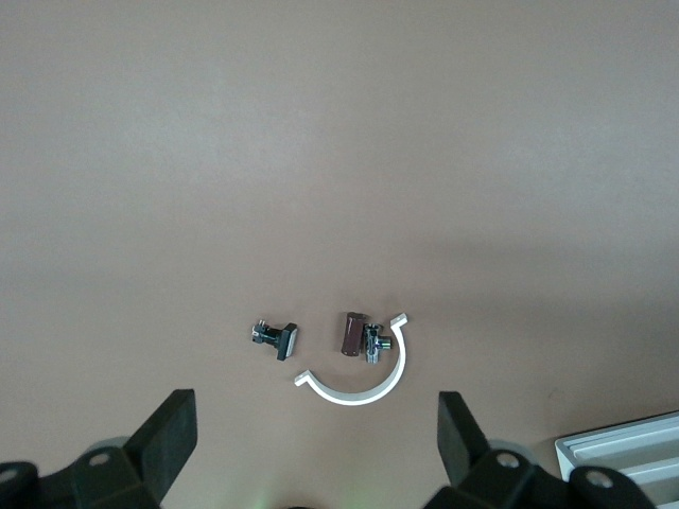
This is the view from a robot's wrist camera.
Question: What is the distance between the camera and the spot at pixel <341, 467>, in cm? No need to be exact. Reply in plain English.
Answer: The z-distance from the camera to the spot at pixel <341, 467> is 68 cm.

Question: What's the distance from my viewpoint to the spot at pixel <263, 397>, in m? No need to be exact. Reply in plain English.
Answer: The spot at pixel <263, 397> sits 0.66 m from the camera.

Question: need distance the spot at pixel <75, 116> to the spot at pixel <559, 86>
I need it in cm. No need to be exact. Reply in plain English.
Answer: Straight-line distance, the spot at pixel <75, 116> to the spot at pixel <559, 86>: 68 cm.

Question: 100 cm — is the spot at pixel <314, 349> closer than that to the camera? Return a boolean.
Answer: true

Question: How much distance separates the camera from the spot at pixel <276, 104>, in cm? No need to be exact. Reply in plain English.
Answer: Measured from the camera, the spot at pixel <276, 104> is 58 cm away.

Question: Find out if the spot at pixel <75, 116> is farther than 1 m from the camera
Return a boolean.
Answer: false

